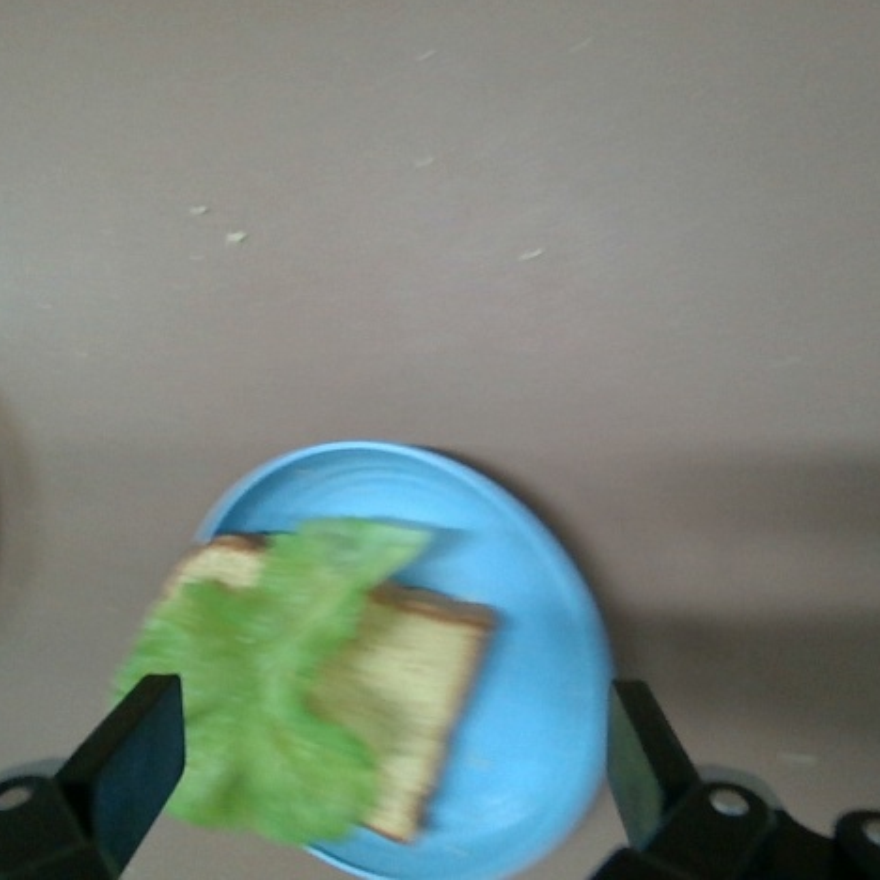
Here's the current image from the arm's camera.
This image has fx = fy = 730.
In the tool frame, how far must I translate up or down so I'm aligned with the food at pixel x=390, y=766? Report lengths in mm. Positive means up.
-90
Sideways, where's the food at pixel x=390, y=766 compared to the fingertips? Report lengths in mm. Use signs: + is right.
-12
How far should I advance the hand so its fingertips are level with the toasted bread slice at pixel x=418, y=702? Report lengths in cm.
12.0
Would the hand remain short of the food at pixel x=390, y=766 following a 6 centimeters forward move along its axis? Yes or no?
Yes.
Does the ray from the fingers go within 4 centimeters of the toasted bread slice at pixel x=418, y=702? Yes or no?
No.
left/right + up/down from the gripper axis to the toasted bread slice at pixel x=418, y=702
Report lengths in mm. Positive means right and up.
(-1, -62)
